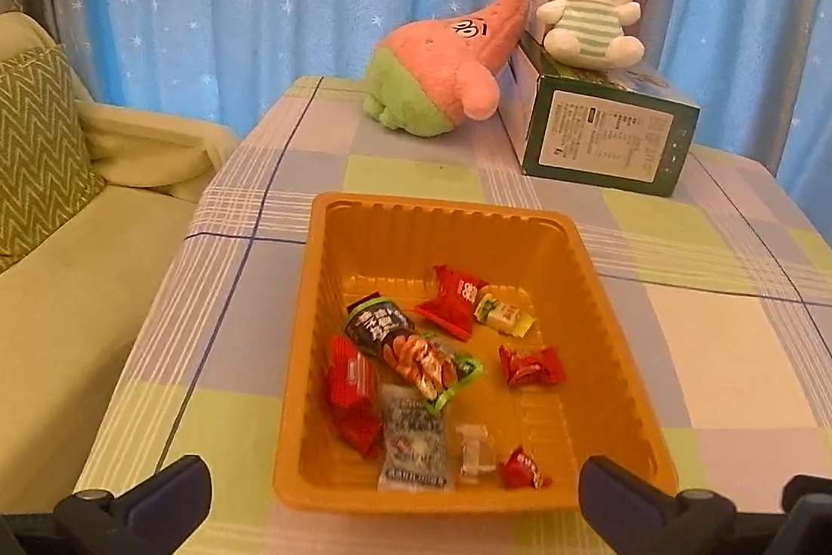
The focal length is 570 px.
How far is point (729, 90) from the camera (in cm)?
81.9
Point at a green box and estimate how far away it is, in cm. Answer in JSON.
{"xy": [619, 129], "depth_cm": 58.8}
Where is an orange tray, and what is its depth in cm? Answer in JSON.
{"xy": [366, 242], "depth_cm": 45.7}
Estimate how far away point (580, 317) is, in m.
0.398
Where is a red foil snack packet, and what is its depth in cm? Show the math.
Pixel: (350, 372)
Opposite edges: (346, 339), (359, 452)
Size in pixels = sqrt((359 - 346)^2 + (452 - 339)^2) = 114 px
Physical size ≈ 7.1 cm
Distance = focal length * physical size / size in pixels = 570 * 7.1 / 114 = 35.5 cm
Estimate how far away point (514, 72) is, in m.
0.700
